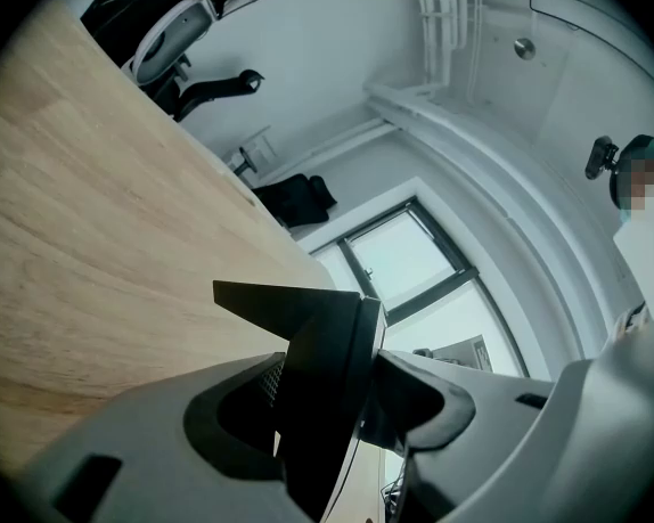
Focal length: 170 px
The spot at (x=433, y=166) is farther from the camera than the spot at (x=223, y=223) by 1.2 metres.
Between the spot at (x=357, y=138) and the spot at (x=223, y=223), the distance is 1.9 metres.
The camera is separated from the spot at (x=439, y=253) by 1.4 metres.
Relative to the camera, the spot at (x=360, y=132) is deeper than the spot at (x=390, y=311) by 0.2 metres.
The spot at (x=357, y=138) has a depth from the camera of 1.6 metres.
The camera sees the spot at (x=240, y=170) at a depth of 1.1 metres.
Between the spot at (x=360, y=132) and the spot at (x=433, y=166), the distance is 0.8 metres.
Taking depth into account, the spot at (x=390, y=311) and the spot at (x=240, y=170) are 1.6 metres apart.
